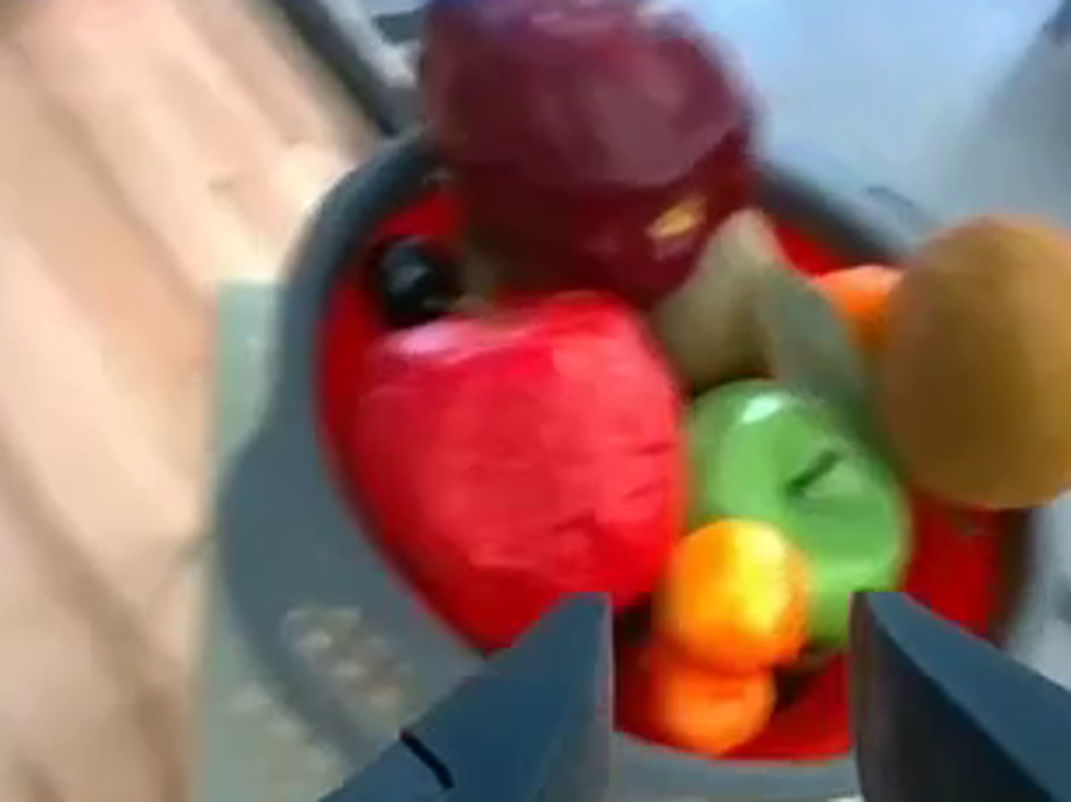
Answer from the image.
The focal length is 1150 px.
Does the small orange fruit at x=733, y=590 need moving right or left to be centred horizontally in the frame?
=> left
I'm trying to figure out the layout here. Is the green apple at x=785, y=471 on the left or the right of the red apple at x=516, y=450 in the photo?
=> right
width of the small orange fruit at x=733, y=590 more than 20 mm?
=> Yep
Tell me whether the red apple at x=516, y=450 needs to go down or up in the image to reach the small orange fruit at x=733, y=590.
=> down
